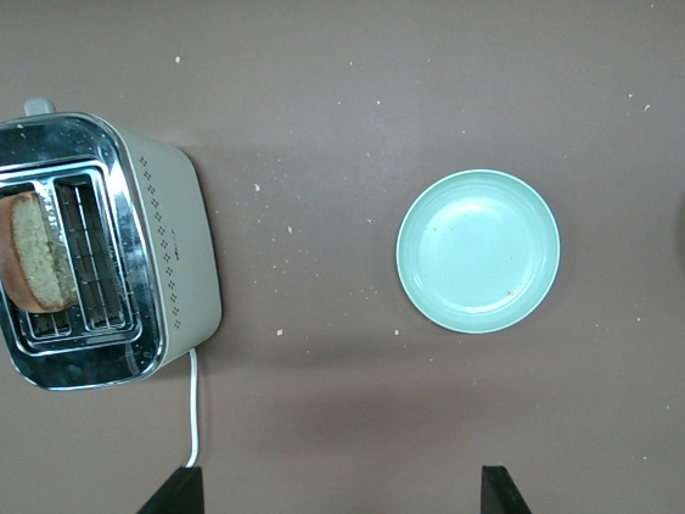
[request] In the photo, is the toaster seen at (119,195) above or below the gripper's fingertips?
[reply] above
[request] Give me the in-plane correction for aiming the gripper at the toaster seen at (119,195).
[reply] 8.4 inches to the left; 5.1 inches up
